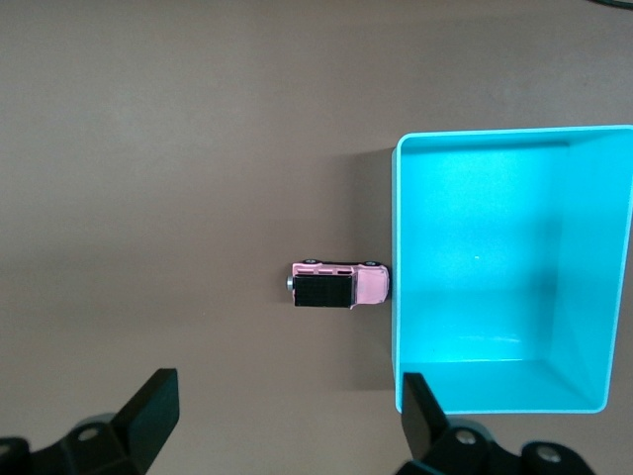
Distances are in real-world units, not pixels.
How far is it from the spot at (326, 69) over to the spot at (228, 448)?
22.0 in
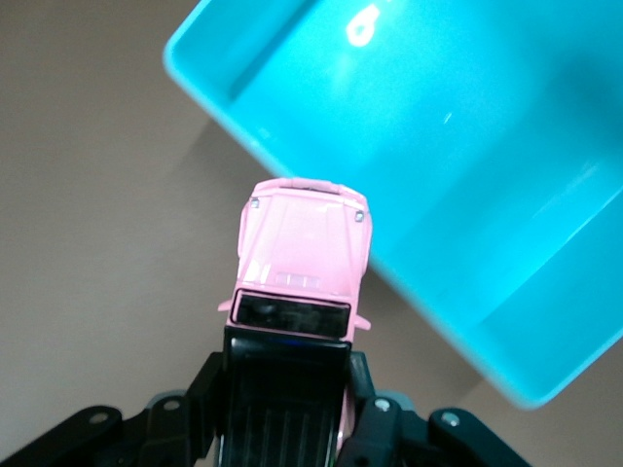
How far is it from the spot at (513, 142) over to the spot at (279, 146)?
7.7 in
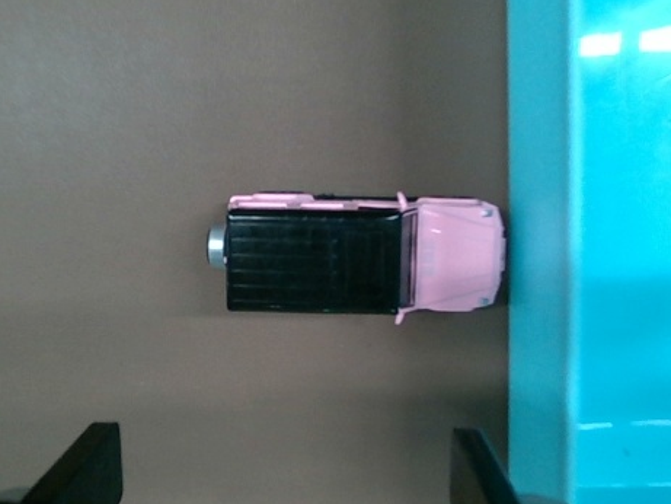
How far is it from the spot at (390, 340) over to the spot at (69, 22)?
8.6 in
